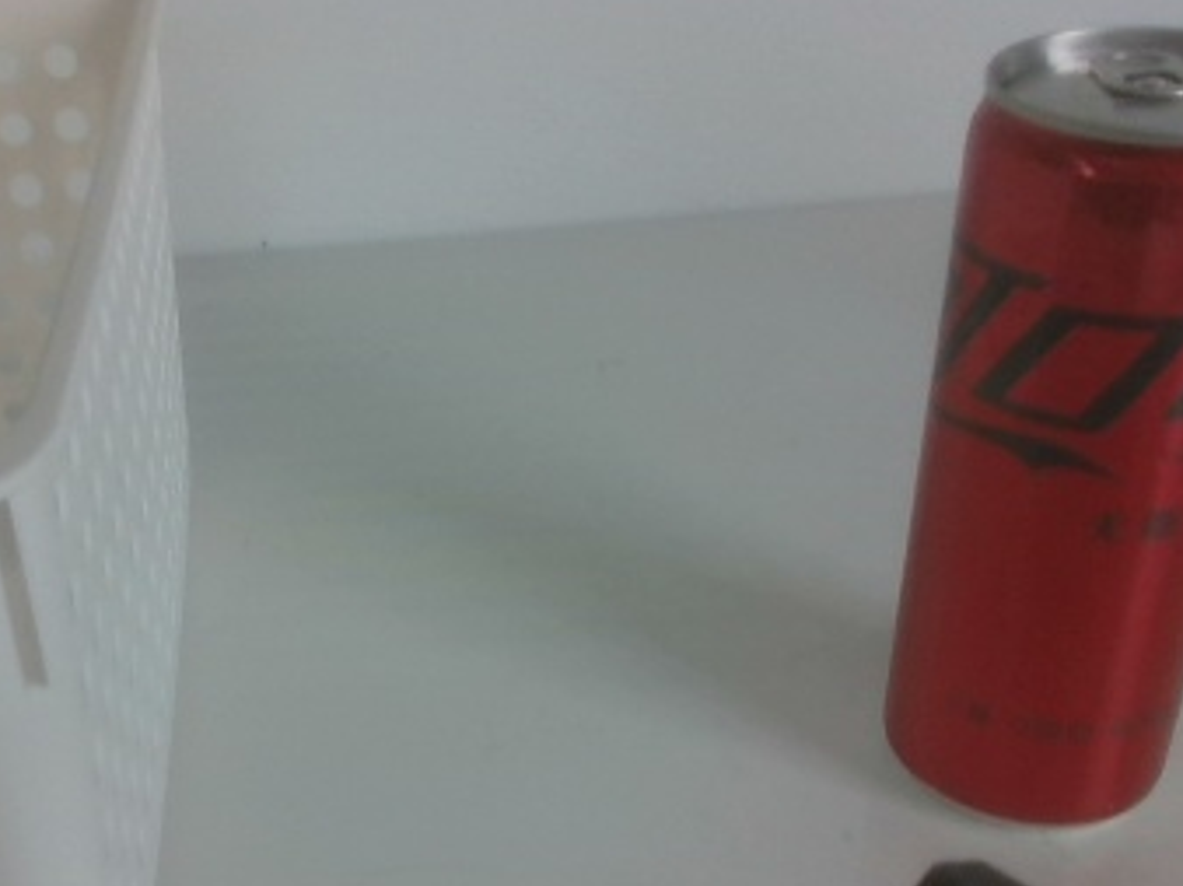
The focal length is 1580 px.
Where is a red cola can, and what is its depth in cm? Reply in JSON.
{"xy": [1142, 169], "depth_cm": 24.1}
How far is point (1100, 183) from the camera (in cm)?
24.4
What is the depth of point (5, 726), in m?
0.224
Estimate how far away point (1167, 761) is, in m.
0.337
